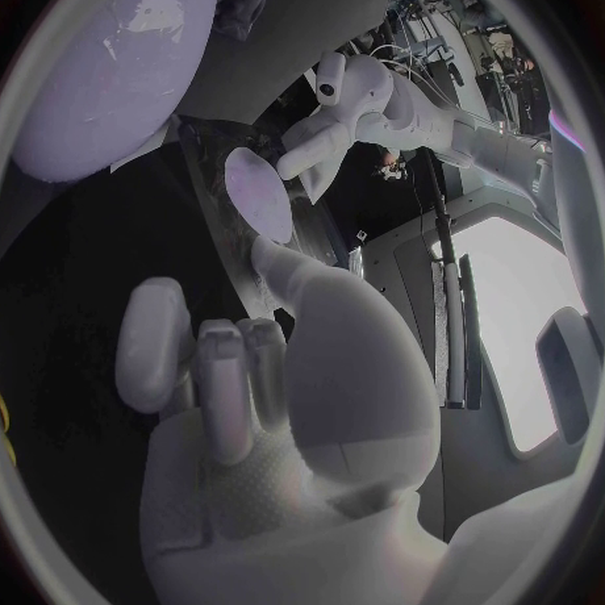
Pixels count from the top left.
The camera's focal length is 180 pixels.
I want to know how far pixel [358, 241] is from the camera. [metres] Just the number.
3.01
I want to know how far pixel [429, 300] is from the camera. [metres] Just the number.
1.56
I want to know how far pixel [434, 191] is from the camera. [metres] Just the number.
0.50
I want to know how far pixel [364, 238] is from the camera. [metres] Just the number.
2.94
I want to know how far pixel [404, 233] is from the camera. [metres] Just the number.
2.42
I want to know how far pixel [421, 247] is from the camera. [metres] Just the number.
2.03
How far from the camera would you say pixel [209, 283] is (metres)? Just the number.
0.67
